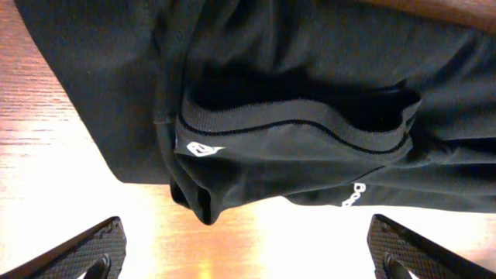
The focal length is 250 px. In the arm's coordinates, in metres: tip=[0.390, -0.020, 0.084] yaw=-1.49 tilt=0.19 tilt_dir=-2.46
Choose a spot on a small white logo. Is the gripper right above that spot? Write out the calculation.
Small white logo: at (202, 150)
Where the gripper would land: (237, 145)
Offset right in the image ≈ -0.020 m
Offset up in the image ≈ -0.008 m
Image right, in the arm's axes = (cos(yaw), sin(yaw)) = (cos(-1.49), sin(-1.49)) = (0.081, -0.997)
Image up, in the arm's axes = (-sin(yaw), cos(yaw)) = (0.997, 0.081)
Move = offset right · image right + offset up · image up = -0.020 · (0.081, -0.997) + (-0.008) · (0.997, 0.081) = (-0.010, 0.019) m
New position = tip + move = (0.390, -0.020) + (-0.010, 0.019) = (0.380, -0.001) m
Distance to move = √((-0.010)² + 0.019²) = 0.021 m
Lined up (within 0.02 m)? 0.021 ≥ 0.02, so no
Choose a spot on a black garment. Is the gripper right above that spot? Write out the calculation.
Black garment: at (335, 91)
Where the gripper would land: (237, 145)
Offset right in the image ≈ 0.064 m
Offset up in the image ≈ 0.016 m
Image right, in the arm's axes = (cos(yaw), sin(yaw)) = (cos(-1.49), sin(-1.49)) = (0.081, -0.997)
Image up, in the arm's axes = (-sin(yaw), cos(yaw)) = (0.997, 0.081)
Move = offset right · image right + offset up · image up = 0.064 · (0.081, -0.997) + 0.016 · (0.997, 0.081) = (0.021, -0.063) m
New position = tip + move = (0.390, -0.020) + (0.021, -0.063) = (0.411, -0.083) m
Distance to move = √(0.021² + (-0.063)²) = 0.066 m
Lined up (within 0.02 m)? 0.066 ≥ 0.02, so no
